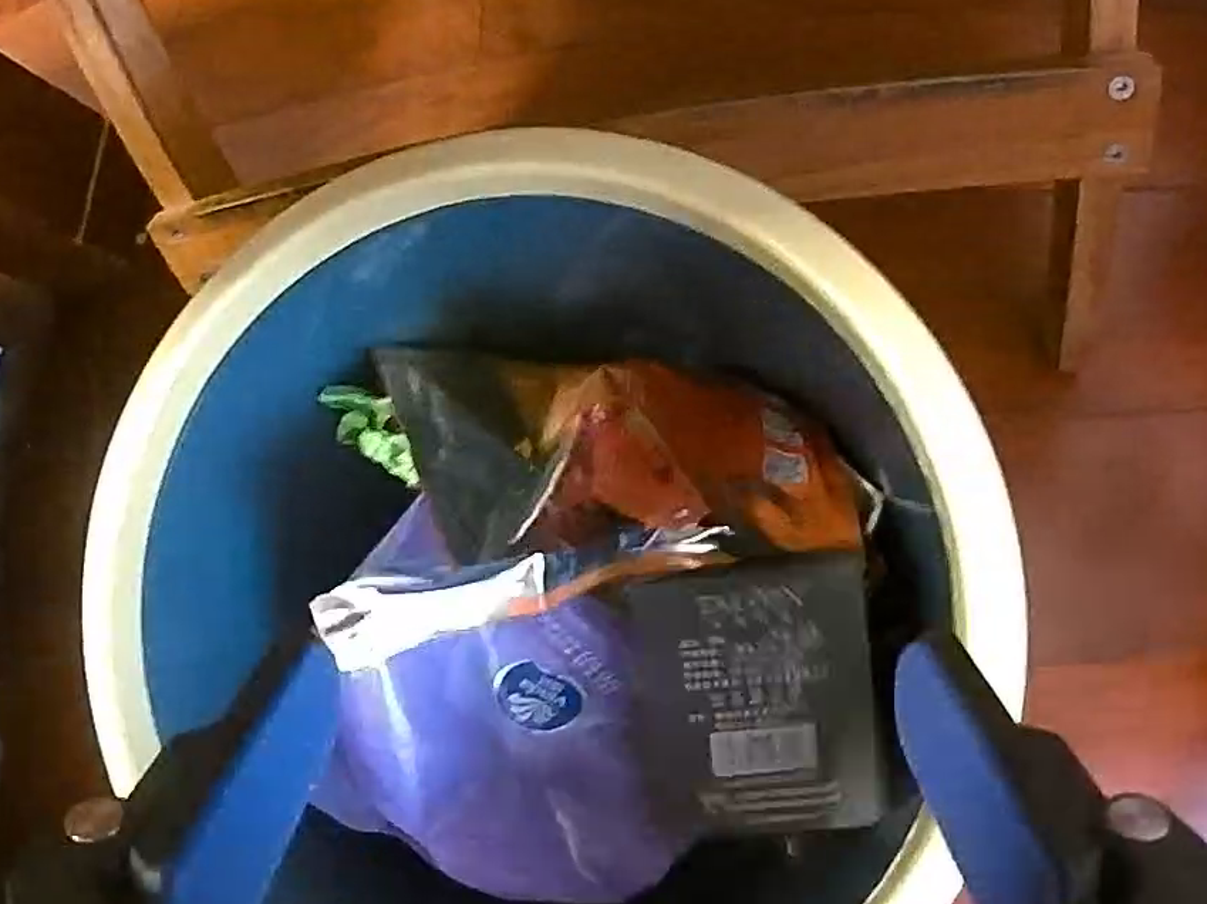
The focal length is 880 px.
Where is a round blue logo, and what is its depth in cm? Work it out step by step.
Pixel: (545, 701)
Edges: (494, 676), (575, 718)
Size in pixels = √((575 − 494)² + (718 − 676)²) = 91 px
True size ≈ 2.8 cm
Distance = focal length × true size / size in pixels = 880 × 2.8 / 91 = 27.1 cm
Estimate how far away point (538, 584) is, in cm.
24.9
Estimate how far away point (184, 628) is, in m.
0.254
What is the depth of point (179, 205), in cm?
38.7
